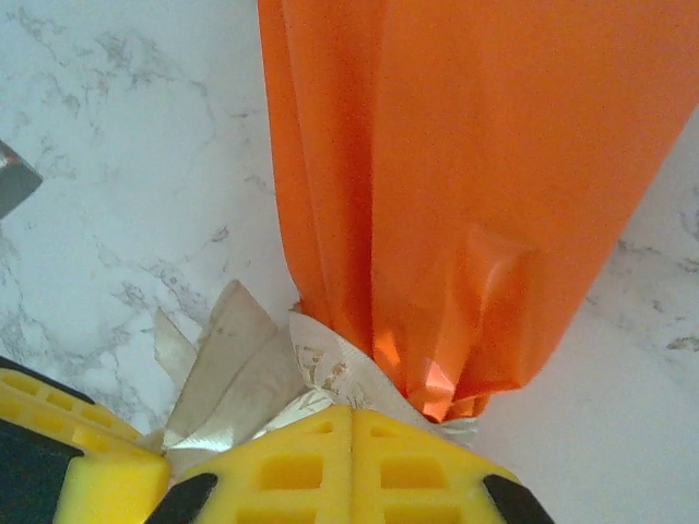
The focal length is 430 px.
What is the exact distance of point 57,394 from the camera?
138 millimetres

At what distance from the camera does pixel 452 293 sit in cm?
15.2

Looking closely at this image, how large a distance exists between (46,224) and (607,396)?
0.378 m

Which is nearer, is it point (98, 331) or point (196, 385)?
point (196, 385)

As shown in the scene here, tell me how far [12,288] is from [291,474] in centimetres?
37.3

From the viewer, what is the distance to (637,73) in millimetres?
145

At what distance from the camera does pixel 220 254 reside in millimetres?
249

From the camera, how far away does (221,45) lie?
26.3 centimetres

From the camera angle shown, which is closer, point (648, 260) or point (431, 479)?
point (431, 479)

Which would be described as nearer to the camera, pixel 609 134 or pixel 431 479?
pixel 431 479

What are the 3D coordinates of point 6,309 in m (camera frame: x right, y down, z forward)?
(-0.275, 0.035, 0.341)

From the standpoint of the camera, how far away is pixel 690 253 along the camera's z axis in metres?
0.154

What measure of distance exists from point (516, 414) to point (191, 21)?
29.6 cm

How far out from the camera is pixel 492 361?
0.530 ft

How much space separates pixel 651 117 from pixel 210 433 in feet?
0.604

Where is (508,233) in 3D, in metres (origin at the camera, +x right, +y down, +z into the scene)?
(0.057, -0.012, 0.154)

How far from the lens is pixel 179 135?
10.71 inches
